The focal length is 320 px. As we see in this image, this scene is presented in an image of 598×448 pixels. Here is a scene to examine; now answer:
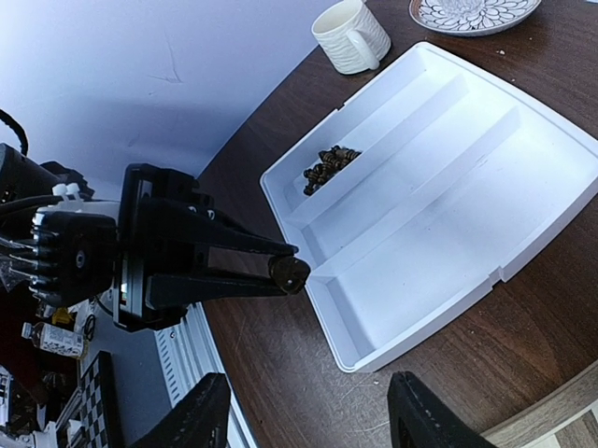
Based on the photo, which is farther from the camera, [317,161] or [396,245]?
[317,161]

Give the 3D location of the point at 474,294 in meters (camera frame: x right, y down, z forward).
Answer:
(0.127, 0.054, 0.208)

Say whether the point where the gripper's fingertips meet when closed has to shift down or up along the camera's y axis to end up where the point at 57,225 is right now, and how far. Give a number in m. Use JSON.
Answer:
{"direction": "up", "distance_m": 0.053}

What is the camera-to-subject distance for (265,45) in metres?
0.574

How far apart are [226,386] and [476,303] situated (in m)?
0.215

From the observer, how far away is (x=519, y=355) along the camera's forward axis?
187mm

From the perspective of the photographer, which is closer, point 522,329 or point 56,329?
point 522,329

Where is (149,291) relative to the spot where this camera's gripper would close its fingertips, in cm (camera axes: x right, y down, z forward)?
(-8.5, -1.7, 6.2)

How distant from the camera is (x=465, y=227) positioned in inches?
10.09

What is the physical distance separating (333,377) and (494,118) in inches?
12.08

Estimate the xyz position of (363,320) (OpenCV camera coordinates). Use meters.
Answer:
(0.055, 0.091, 0.279)

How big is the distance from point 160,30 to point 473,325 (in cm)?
64.3

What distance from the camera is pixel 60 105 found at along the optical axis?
1.499ft

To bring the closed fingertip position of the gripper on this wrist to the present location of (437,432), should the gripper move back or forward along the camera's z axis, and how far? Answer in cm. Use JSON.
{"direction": "back", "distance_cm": 3.4}

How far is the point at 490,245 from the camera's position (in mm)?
235

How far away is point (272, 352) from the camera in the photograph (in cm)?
32.8

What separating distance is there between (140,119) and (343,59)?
40.7cm

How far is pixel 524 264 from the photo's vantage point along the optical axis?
20.9 centimetres

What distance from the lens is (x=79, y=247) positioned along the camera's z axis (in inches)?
4.08

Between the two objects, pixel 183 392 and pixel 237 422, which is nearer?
pixel 237 422

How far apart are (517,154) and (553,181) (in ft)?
0.149

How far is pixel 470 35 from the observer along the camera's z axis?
1.067ft

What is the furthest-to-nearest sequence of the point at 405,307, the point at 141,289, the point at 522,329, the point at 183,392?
the point at 183,392 → the point at 405,307 → the point at 522,329 → the point at 141,289

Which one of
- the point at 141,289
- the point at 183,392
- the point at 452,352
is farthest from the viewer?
the point at 183,392

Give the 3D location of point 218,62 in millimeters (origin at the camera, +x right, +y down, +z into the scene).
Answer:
(-168, -314, 555)

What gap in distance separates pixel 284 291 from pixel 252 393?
0.229 m

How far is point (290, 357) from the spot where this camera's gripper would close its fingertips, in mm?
238
